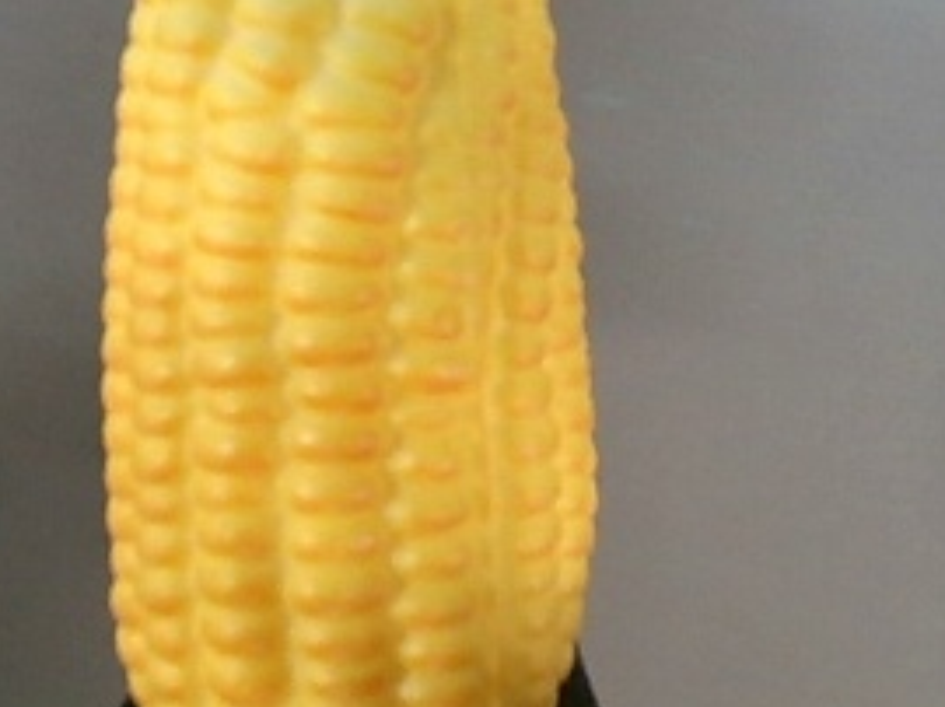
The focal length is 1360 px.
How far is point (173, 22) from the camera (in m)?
0.116
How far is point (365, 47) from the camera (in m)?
0.113
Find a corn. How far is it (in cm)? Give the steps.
Position in the image: (344, 358)
Edge pixels: (106, 260), (579, 260)
Span in pixels = 579 - 106 = 473 px
Actual span ≈ 4.3 cm
Distance = focal length * actual span / span in pixels = 1360 * 4.3 / 473 = 12.4 cm
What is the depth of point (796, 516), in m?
0.313
